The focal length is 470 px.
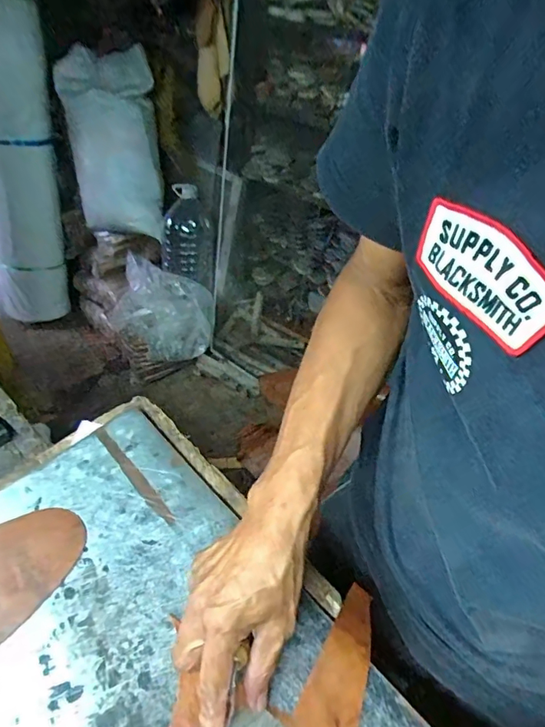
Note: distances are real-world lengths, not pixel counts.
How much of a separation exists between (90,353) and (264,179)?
3.261 ft

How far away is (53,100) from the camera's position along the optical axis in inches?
65.10

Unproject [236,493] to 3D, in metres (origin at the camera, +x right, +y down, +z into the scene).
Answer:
(-0.036, 0.130, 0.465)

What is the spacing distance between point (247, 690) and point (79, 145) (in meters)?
1.714

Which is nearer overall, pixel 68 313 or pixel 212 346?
pixel 212 346

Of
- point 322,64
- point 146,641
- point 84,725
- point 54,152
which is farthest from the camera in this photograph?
point 54,152

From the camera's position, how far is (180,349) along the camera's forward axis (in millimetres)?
1710

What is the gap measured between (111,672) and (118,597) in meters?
0.054

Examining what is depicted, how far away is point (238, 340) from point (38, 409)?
757 mm

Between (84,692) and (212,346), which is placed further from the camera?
(212,346)

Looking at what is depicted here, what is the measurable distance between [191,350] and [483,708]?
1.472m

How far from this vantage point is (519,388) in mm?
228

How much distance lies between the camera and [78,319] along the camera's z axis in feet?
6.520

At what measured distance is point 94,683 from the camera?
35.1cm

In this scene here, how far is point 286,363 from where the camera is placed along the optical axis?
5.861 feet

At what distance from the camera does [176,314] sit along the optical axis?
67.08 inches

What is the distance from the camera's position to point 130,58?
1.627m

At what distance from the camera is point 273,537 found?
334mm

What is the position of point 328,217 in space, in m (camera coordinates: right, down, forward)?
(0.189, -0.494, 1.585)

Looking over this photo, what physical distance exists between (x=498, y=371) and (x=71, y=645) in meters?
0.374

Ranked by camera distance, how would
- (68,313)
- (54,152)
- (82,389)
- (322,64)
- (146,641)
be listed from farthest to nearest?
(68,313)
(54,152)
(82,389)
(322,64)
(146,641)

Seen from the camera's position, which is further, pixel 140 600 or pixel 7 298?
pixel 7 298

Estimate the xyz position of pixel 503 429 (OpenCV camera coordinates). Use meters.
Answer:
(0.119, 0.034, 0.240)
